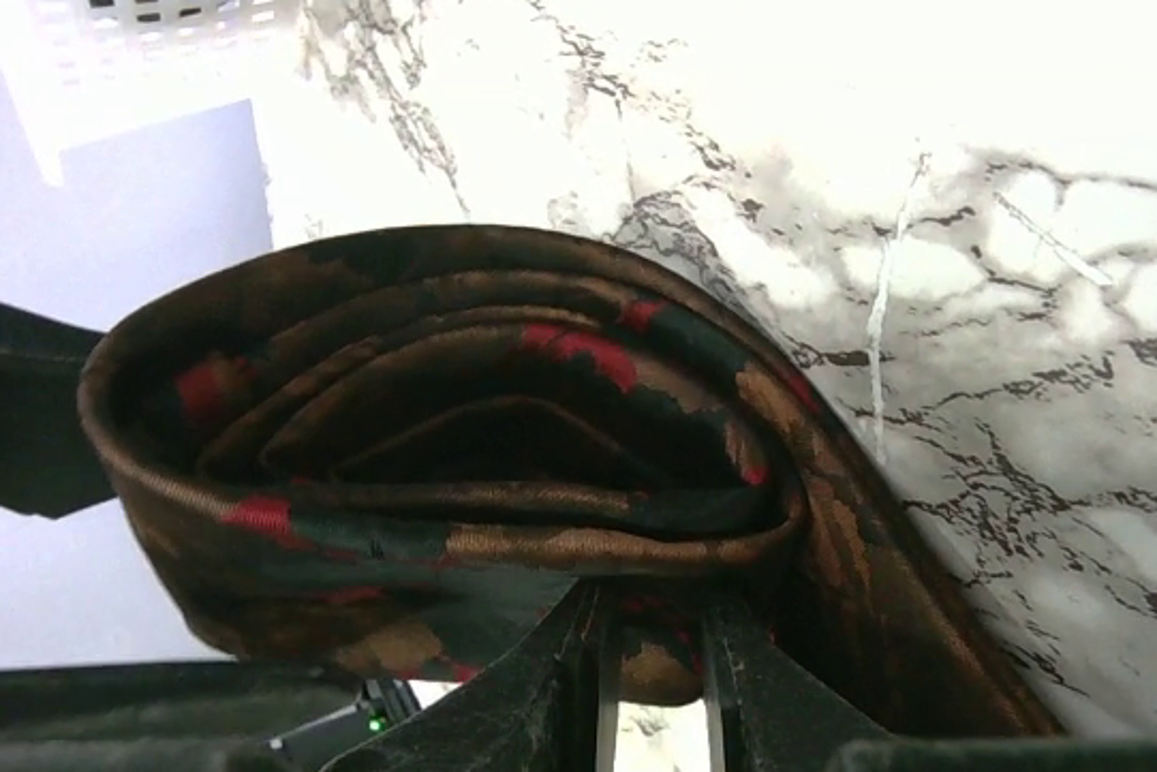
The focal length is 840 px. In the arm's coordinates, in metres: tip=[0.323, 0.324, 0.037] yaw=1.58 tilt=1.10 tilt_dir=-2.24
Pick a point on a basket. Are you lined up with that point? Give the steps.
Basket: at (112, 54)
Where the gripper would land if it went straight down: (658, 599)
Gap right in the image ≈ -0.273 m
Gap up in the image ≈ 0.135 m
Image right, in the arm's axes = (cos(yaw), sin(yaw)) = (cos(1.58), sin(1.58)) = (-0.009, 1.000)
Image up, in the arm's axes = (-sin(yaw), cos(yaw)) = (-1.000, -0.009)
Move = gap right × image right + gap up × image up = -0.273 × (-0.009, 1.000) + 0.135 × (-1.000, -0.009) = (-0.133, -0.274) m
Goal = tip + move = (0.323, 0.324) + (-0.133, -0.274) = (0.190, 0.050) m
Length of the move = √((-0.133)² + (-0.274)²) = 0.305 m
Lined up (within 0.02 m)? 0.305 ≥ 0.02, so no
